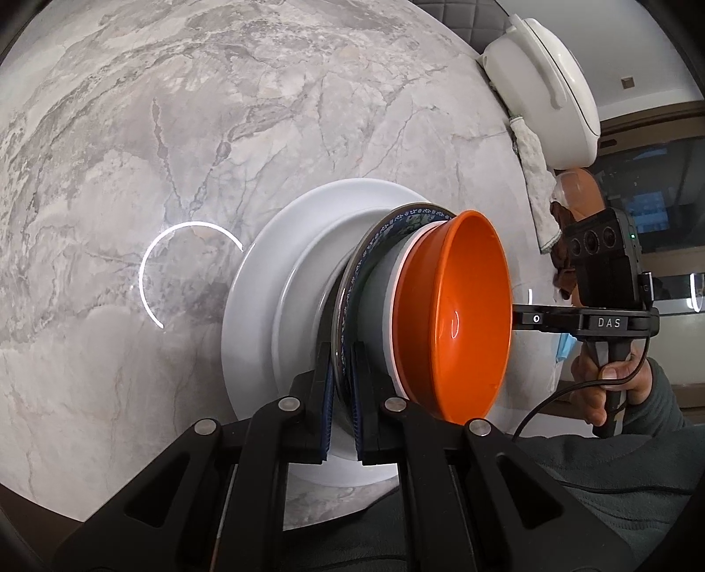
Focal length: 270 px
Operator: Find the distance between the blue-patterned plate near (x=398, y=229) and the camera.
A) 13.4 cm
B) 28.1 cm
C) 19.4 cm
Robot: A
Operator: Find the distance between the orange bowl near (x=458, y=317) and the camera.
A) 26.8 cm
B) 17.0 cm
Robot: B
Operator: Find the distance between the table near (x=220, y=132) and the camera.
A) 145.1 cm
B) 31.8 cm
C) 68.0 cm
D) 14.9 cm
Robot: D
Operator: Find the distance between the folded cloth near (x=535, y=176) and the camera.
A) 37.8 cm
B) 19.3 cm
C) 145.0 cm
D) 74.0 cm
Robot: A
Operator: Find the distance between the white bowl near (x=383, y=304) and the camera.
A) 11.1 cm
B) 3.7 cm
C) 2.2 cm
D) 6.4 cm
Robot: A
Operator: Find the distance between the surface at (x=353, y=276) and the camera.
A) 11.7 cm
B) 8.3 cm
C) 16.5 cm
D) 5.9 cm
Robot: A
